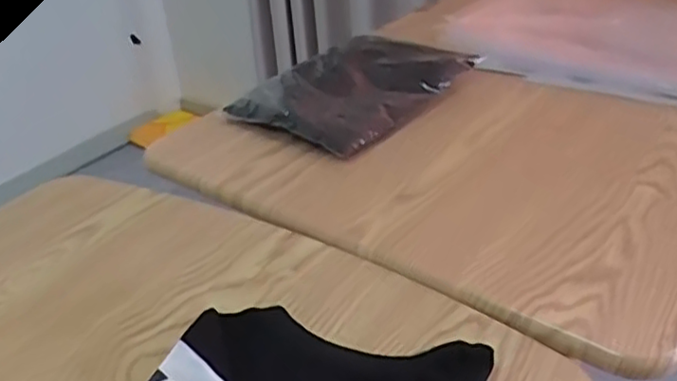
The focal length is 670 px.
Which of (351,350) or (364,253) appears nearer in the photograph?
(351,350)

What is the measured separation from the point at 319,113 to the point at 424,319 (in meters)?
0.326

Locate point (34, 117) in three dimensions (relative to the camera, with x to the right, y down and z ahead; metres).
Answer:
(-1.112, -0.265, 2.457)

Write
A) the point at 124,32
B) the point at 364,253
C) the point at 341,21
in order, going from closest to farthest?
the point at 364,253, the point at 341,21, the point at 124,32

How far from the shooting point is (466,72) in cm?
86.5

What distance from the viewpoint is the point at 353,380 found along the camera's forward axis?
0.460 metres

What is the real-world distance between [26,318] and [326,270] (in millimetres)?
252

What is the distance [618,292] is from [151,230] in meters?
0.426

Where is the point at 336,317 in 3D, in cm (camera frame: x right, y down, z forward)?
(-0.2, 10.0, 53.1)

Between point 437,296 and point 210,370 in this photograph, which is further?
point 437,296

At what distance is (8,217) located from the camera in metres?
0.702

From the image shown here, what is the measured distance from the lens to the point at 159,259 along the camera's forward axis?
2.024 feet

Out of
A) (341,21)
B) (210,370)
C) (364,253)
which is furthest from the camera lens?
(341,21)

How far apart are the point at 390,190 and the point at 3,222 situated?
0.401 metres

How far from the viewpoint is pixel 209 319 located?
1.663 ft

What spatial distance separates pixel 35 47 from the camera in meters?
2.340

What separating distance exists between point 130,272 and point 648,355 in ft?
1.409

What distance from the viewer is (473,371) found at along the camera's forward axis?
455 mm

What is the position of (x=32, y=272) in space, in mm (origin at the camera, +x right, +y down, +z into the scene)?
(-279, 75, 612)

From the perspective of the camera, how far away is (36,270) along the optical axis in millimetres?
612

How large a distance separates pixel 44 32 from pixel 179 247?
2004 millimetres

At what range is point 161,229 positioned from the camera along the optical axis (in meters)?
0.654
